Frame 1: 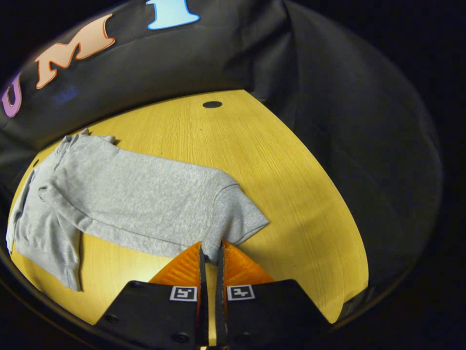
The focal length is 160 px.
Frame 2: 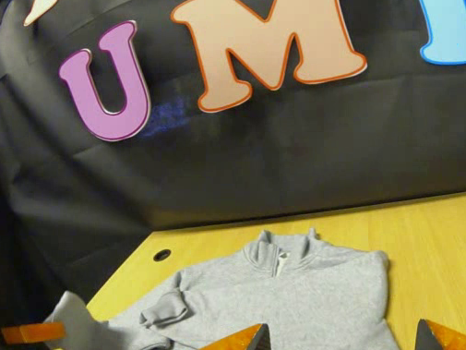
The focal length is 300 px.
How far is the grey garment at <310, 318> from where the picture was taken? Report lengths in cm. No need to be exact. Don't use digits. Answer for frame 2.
thirty-six centimetres
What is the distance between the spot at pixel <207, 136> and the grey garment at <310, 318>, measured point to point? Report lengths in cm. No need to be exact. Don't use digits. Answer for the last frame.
fifty-one centimetres
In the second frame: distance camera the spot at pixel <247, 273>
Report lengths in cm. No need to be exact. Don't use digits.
fifty-five centimetres
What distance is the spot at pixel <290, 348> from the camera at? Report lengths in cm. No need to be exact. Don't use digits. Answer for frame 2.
thirty-three centimetres
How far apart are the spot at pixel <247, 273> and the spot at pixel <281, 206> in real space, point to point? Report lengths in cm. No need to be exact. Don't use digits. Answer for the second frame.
twenty-three centimetres
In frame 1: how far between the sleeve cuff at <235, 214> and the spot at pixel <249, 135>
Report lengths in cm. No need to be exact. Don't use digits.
eighteen centimetres
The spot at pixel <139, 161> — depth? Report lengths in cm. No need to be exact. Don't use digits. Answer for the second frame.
seventy-eight centimetres
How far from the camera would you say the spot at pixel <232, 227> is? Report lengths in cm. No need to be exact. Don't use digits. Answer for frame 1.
sixteen centimetres
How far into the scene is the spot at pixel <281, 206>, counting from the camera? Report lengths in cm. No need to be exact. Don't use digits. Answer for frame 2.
seventy-one centimetres
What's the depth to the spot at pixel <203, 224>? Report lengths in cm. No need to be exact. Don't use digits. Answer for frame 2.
eighty-one centimetres
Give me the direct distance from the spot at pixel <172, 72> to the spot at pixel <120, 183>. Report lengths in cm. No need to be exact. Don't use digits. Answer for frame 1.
forty-five centimetres
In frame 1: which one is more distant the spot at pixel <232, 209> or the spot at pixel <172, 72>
the spot at pixel <172, 72>
